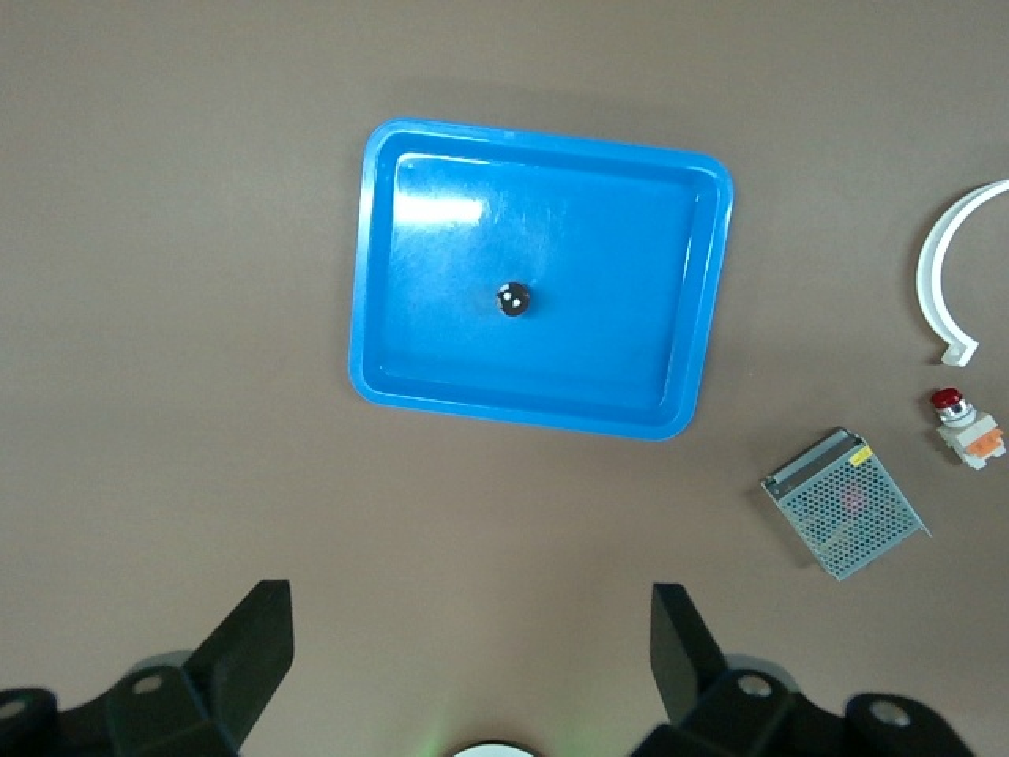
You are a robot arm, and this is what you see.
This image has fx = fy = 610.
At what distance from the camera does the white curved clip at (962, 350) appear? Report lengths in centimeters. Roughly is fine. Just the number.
57
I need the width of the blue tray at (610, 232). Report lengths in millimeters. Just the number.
330
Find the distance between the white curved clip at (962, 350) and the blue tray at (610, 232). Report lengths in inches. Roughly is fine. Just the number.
14
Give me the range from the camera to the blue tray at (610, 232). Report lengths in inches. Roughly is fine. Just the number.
23
